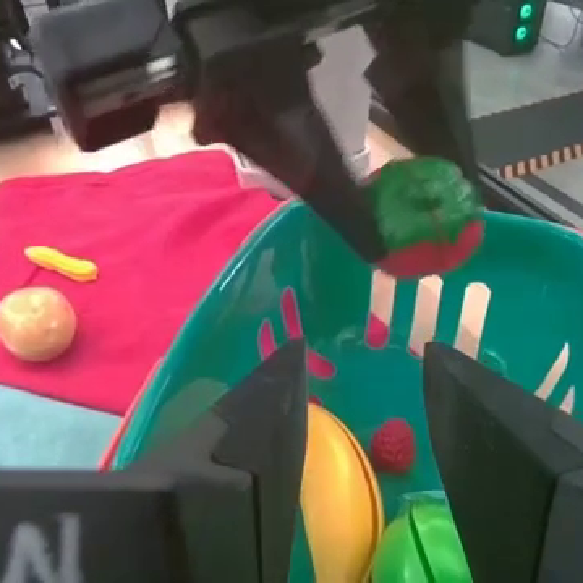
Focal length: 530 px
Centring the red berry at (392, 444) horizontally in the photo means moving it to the left.
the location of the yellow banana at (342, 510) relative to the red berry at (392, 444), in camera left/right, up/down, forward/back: 2.7 centimetres left, 1.4 centimetres down and 4.5 centimetres back
